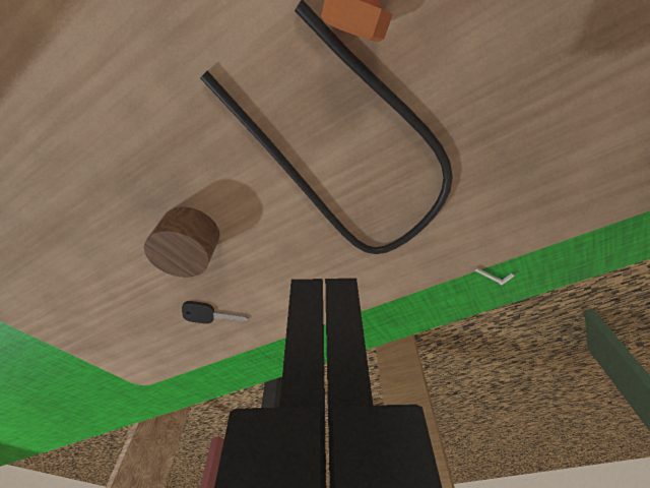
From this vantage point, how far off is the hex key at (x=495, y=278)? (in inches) 9.5 in
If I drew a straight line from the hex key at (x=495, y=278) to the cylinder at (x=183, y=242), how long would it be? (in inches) 9.3 in
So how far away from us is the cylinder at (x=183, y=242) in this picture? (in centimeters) 18.5 cm
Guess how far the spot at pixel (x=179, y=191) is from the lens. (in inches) 7.6 in
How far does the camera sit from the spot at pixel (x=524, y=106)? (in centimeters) 16.0 cm
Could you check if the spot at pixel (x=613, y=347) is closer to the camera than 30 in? no
